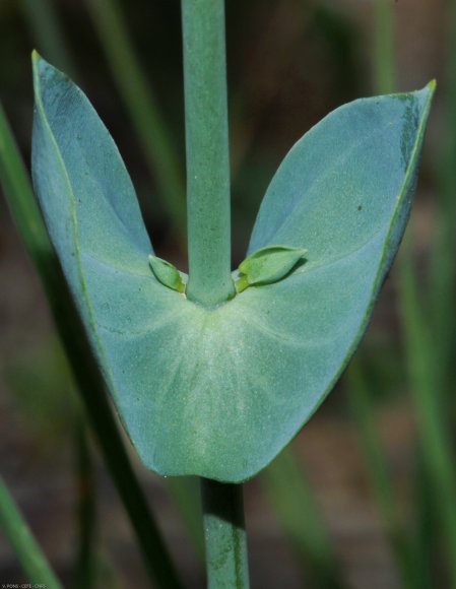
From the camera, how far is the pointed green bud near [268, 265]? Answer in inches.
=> Estimated at 5.1 inches.
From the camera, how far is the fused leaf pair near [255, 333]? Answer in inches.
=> Estimated at 4.9 inches.
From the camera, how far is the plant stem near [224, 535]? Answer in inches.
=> Estimated at 4.8 inches.
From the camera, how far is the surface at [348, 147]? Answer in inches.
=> Estimated at 5.0 inches.
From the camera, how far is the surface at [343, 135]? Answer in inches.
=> Estimated at 5.0 inches.
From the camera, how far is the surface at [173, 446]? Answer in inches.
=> Estimated at 4.7 inches.
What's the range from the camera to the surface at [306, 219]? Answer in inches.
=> The camera is 5.1 inches from the surface at [306, 219].
